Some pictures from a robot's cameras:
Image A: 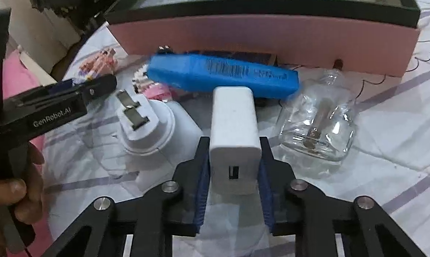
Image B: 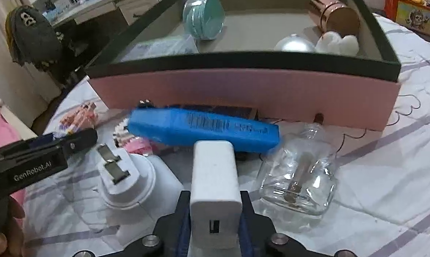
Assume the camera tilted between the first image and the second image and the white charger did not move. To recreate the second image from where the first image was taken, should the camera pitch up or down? up
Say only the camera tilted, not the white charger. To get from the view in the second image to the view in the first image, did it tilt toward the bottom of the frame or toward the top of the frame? toward the bottom of the frame
